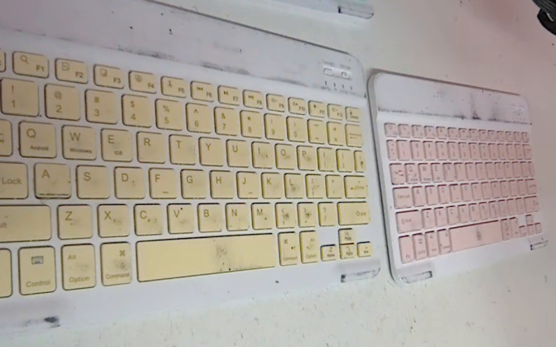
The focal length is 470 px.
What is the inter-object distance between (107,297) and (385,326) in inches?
7.69

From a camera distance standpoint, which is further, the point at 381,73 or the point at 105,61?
the point at 381,73

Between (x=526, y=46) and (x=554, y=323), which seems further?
(x=526, y=46)

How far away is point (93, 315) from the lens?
0.21 m

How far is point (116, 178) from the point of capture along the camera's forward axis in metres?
0.23

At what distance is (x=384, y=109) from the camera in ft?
1.15

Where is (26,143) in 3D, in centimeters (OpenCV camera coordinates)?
(-10.8, -1.1, 20.7)

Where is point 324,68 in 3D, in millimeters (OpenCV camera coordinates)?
(32, -66, 322)

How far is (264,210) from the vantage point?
27.4cm

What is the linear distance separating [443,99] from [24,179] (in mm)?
324

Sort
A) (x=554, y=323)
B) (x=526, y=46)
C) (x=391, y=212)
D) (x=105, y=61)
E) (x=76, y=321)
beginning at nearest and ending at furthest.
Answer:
(x=76, y=321), (x=105, y=61), (x=391, y=212), (x=554, y=323), (x=526, y=46)

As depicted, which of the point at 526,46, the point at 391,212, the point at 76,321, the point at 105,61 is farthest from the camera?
the point at 526,46

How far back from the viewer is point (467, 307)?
38.5cm

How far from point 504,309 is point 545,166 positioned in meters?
0.18

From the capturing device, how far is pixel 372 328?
0.32 meters

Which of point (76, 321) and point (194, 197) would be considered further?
point (194, 197)

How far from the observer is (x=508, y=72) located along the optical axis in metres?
0.49

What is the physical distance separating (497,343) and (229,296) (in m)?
0.28

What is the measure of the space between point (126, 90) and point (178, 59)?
34mm

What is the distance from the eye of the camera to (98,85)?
0.23 meters

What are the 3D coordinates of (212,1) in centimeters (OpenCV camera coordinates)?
(-3.8, -9.3, 28.3)

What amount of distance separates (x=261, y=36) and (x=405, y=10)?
0.16 meters

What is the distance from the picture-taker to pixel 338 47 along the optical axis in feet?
1.12
